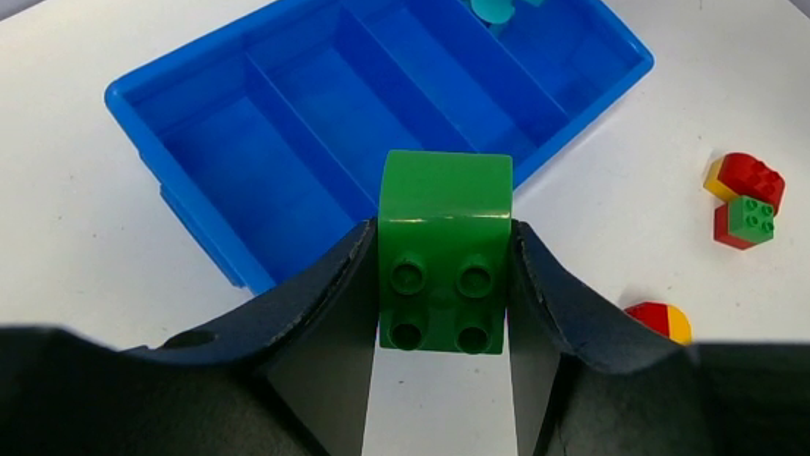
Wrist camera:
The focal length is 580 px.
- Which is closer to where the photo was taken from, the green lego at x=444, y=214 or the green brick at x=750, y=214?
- The green lego
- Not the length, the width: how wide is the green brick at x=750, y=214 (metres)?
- ~0.037 m
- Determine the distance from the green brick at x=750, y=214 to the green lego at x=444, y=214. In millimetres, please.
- ~435 mm
